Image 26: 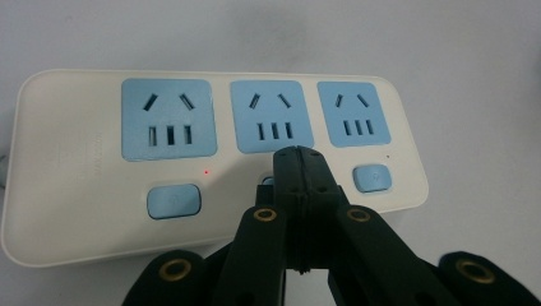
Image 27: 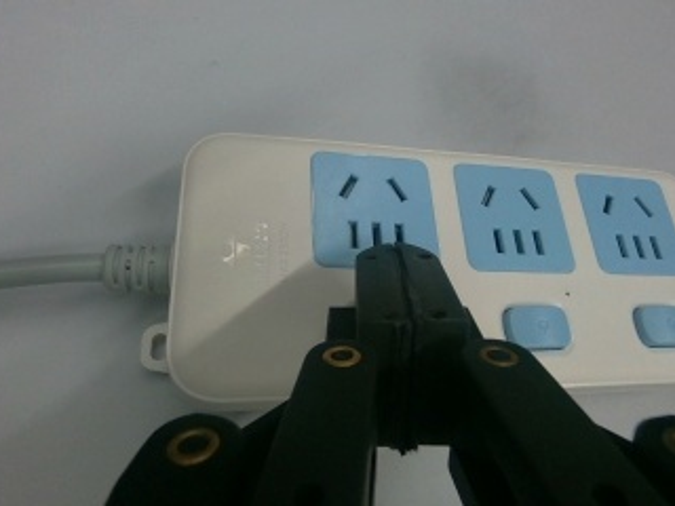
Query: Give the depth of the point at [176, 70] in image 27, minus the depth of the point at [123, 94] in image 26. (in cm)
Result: 6.0 centimetres
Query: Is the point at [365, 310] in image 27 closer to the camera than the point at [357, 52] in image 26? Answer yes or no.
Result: Yes
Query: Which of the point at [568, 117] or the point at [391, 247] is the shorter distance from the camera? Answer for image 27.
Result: The point at [391, 247]
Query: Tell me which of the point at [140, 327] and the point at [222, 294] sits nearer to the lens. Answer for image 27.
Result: The point at [222, 294]
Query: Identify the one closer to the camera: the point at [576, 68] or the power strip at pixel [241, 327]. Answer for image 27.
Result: The power strip at pixel [241, 327]
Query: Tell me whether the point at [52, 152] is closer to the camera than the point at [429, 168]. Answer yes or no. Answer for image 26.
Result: Yes
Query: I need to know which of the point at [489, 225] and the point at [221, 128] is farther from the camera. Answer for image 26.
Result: The point at [489, 225]
